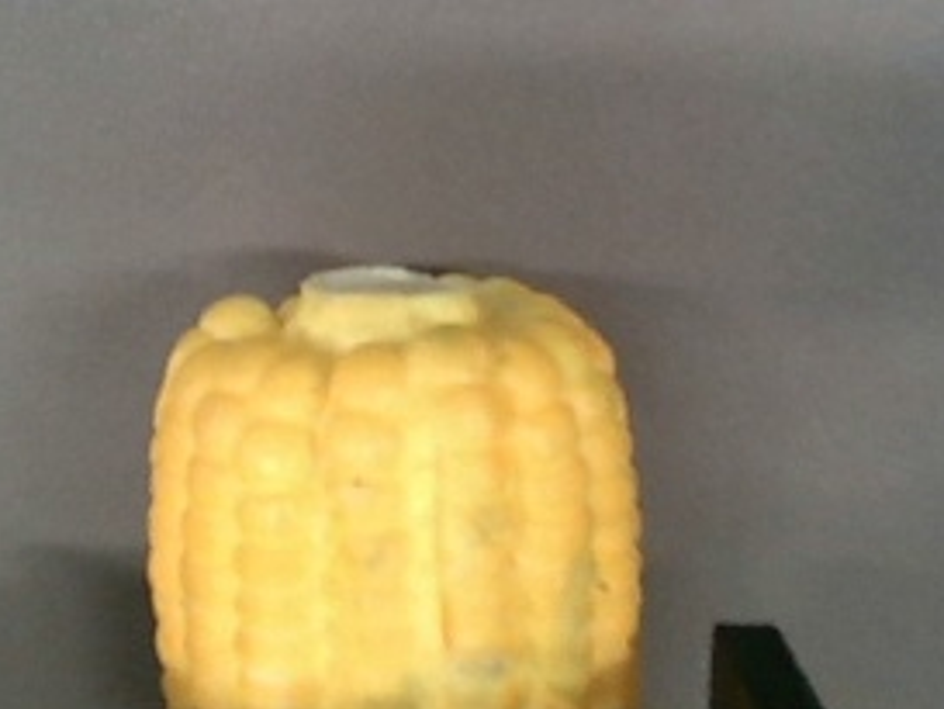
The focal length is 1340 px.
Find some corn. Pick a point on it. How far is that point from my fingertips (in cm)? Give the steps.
Where the fingertips would meet: pixel (328, 655), depth: about 16.4 cm
Corn: pixel (395, 489), depth: about 12.2 cm
Ahead = object depth - fingertip depth = 12.2 - 16.4 = -4.2 cm
Right of the fingertips: about 0.9 cm
Down from the fingertips: about -3.0 cm
Straight-line distance = sqrt(ahead^2 + right^2 + down^2) = sqrt((-4.2)^2 + 0.9^2 + (-3.0)^2) = 5.2 cm
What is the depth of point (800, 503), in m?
0.16
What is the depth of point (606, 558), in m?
0.13
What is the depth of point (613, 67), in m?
0.16
